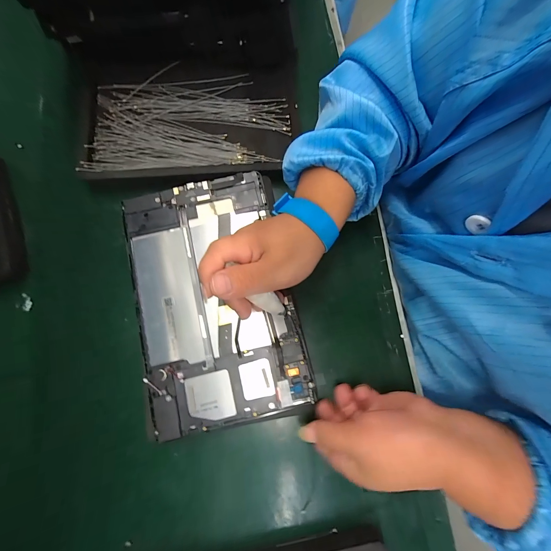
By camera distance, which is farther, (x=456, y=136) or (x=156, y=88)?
(x=156, y=88)

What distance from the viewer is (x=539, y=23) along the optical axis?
0.423ft

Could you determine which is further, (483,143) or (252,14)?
(252,14)

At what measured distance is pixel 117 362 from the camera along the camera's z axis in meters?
0.284

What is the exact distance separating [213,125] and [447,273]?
0.295m

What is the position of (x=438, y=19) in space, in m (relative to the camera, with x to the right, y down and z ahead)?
(0.104, -0.163, 0.169)

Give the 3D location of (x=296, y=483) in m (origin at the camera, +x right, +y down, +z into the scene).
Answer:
(0.021, 0.200, 0.253)

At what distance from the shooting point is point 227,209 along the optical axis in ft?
0.928

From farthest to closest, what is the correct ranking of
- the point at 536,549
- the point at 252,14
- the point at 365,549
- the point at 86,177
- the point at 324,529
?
1. the point at 86,177
2. the point at 252,14
3. the point at 324,529
4. the point at 365,549
5. the point at 536,549

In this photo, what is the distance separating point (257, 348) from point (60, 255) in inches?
9.61

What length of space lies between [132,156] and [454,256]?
1.119ft

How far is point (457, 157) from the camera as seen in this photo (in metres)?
0.188

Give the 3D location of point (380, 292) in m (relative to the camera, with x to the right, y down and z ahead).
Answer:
(0.115, 0.018, 0.287)

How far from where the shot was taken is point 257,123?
318mm

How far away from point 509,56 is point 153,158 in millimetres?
313

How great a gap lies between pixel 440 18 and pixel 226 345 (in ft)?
0.945

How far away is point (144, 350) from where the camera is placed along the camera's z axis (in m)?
0.254

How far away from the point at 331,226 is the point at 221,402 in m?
0.186

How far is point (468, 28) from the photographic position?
157 mm

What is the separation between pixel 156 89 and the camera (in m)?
0.327

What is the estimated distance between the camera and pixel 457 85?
0.164m

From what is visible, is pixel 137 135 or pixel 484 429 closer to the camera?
pixel 484 429

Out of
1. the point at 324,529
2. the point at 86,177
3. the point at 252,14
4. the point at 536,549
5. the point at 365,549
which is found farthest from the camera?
the point at 86,177
